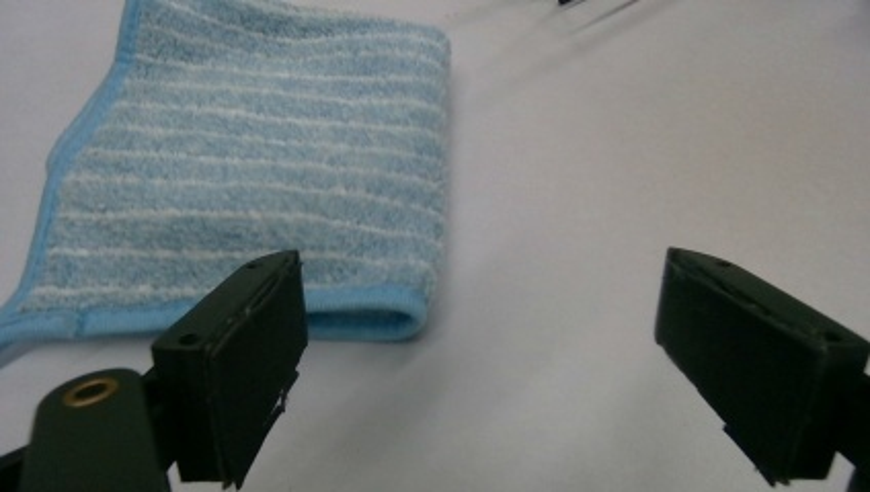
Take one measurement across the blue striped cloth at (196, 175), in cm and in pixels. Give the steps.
True span ≈ 14.7 cm
Edge pixels: (48, 175), (446, 175)
Span in pixels = 446 − 48 = 398 px
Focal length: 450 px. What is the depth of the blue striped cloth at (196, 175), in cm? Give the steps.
Depth = focal length × true span / span in pixels = 450 × 14.7 / 398 = 16.6 cm
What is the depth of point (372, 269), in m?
0.149
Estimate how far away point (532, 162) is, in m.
0.209
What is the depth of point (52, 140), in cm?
20.3
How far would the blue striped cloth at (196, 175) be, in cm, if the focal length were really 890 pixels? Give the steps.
Depth = focal length × true span / span in pixels = 890 × 14.7 / 398 = 32.9 cm
